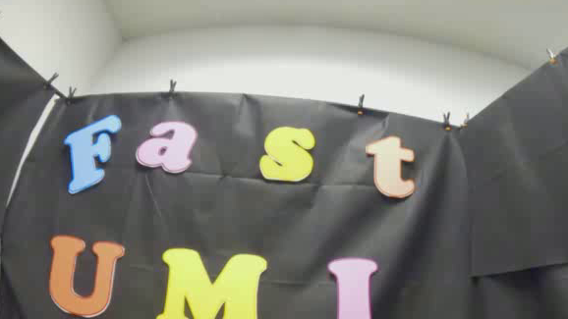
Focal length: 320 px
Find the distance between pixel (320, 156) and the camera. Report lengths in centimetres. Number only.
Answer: 120.7
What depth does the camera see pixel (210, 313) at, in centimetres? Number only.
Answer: 88.7
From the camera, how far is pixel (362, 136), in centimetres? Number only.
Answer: 126.9
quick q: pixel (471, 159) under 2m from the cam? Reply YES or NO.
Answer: YES.
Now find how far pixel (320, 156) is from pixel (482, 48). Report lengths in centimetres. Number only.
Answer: 212.4
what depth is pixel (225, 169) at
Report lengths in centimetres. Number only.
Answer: 115.1
